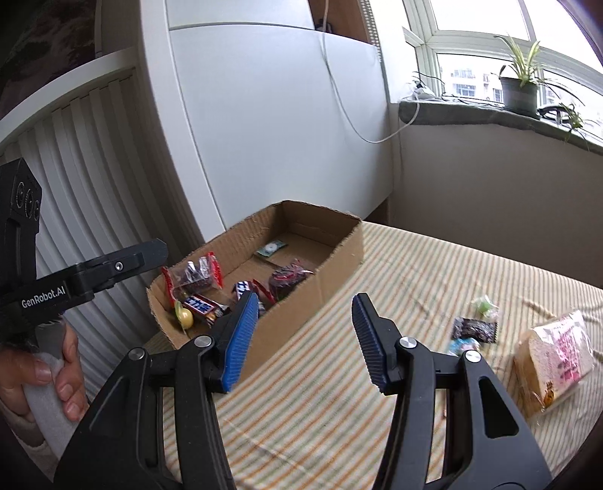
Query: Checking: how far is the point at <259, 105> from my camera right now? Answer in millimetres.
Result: 320
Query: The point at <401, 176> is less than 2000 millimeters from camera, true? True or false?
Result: True
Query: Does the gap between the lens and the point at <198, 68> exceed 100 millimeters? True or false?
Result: True
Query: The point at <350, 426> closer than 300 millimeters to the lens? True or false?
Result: True
